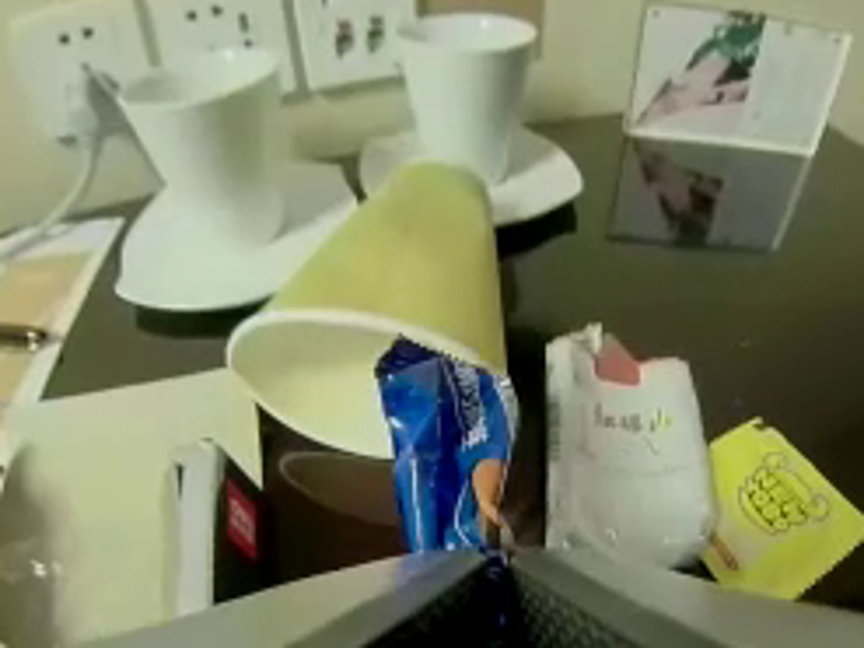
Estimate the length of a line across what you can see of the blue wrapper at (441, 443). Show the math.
Real size ~ 3.0 cm
Opposite edges: (394, 448), (512, 436)
Size in pixels = sqrt((512 - 394)**2 + (448 - 436)**2) = 119 px
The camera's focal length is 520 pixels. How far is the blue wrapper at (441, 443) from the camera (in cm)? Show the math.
Distance = focal length * real size / size in pixels = 520 * 3.0 / 119 = 13.1 cm
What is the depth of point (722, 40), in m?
0.375
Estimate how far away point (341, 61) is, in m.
0.360
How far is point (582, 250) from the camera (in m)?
0.301
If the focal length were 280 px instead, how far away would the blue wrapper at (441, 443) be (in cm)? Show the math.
Distance = focal length * real size / size in pixels = 280 * 3.0 / 119 = 7.1 cm
